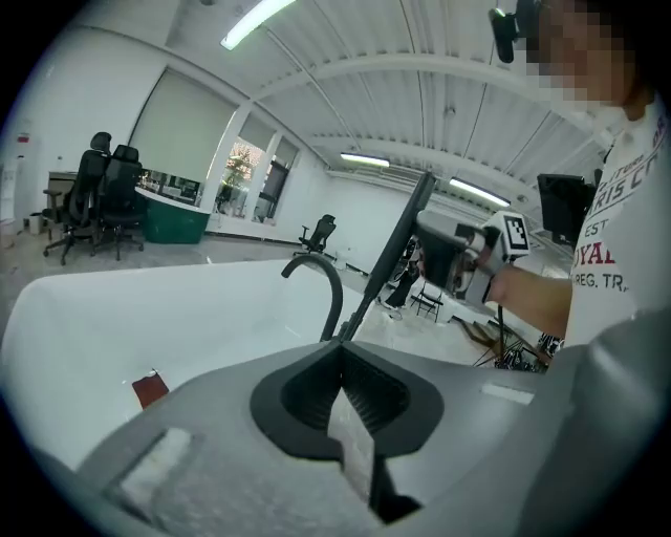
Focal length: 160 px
Q: For the surface at (336, 185) and the spout, whose distance to the camera is larger? Reply in plain English.
A: Comparing how far the surface at (336, 185) and the spout are from the camera, the farther is the surface at (336, 185).
